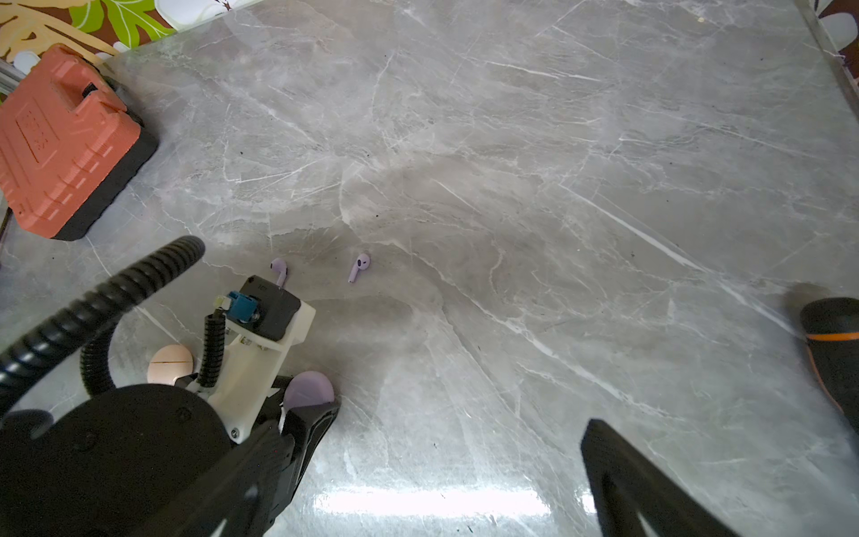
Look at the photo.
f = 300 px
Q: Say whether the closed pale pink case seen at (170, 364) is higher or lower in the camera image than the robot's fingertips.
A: Higher
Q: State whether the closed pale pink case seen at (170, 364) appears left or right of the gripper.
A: Left
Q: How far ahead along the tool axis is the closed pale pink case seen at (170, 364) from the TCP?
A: Around 18.4 cm
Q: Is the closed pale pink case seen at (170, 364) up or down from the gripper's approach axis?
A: Down
